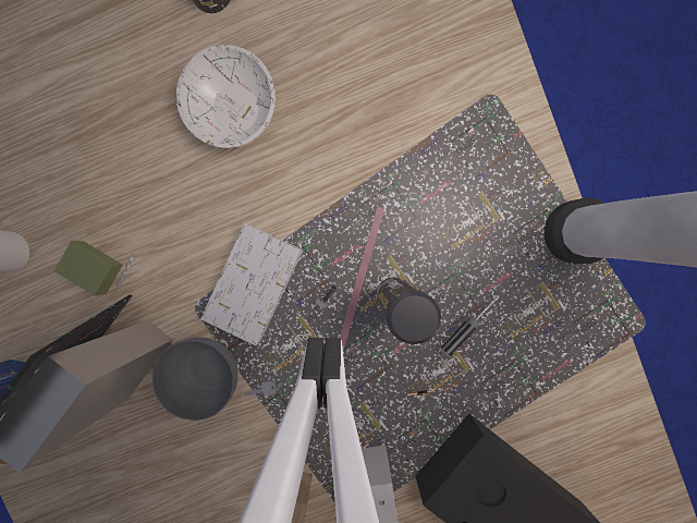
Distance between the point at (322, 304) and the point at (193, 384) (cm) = 23
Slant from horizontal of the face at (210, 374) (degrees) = 0
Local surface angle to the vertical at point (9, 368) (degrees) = 0
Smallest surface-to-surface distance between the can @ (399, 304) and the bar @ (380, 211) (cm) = 2
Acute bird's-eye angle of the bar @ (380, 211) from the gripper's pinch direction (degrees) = 74
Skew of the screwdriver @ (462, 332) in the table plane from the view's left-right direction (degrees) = 48
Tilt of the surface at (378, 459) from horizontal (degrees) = 90
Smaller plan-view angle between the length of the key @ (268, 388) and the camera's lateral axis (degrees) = 15
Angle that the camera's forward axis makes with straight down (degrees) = 3
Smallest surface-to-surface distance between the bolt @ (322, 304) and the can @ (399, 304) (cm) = 6
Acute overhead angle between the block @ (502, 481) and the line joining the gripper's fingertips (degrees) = 39
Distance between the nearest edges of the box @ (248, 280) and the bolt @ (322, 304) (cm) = 5
